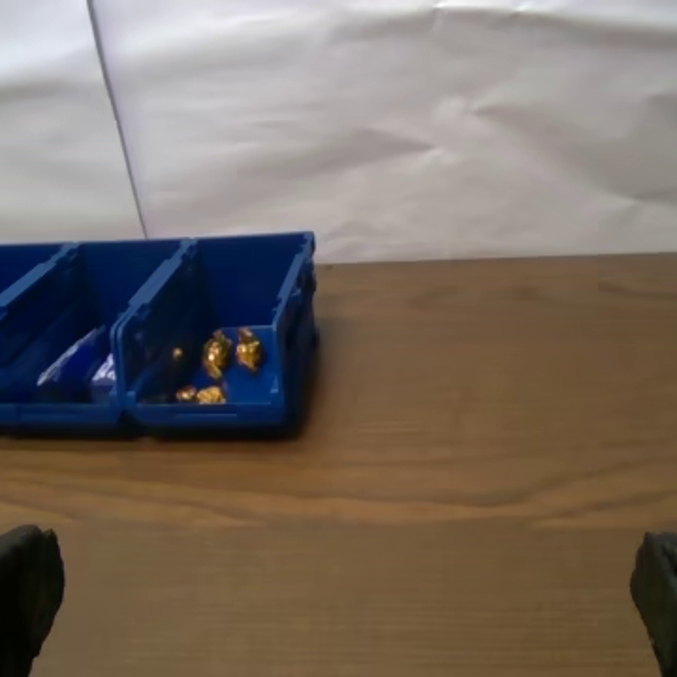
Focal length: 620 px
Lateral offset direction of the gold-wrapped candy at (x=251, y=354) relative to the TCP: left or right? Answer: My answer: left.
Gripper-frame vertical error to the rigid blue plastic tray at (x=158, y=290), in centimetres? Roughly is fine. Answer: Go 8 centimetres down.
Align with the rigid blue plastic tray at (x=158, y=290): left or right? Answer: Easy: left.
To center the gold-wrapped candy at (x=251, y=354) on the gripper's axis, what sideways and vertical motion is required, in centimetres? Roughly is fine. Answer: The gripper should go 8 centimetres left and 15 centimetres down.
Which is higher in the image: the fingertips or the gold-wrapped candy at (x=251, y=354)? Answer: The gold-wrapped candy at (x=251, y=354) is higher in the image.
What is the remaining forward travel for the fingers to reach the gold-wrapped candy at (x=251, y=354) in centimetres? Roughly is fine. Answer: 32 centimetres ahead.
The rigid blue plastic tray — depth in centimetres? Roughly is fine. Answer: Approximately 40 centimetres.
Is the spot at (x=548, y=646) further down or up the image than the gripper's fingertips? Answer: In the image, the spot at (x=548, y=646) appears further down.
